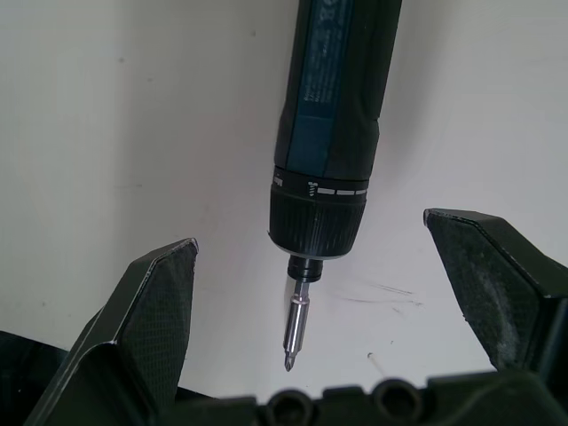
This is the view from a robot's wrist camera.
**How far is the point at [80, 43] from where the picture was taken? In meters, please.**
approximately 0.158 m

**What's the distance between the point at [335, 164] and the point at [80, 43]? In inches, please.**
approximately 5.1 in

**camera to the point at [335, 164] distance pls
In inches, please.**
approximately 4.9 in

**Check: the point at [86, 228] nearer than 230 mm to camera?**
yes

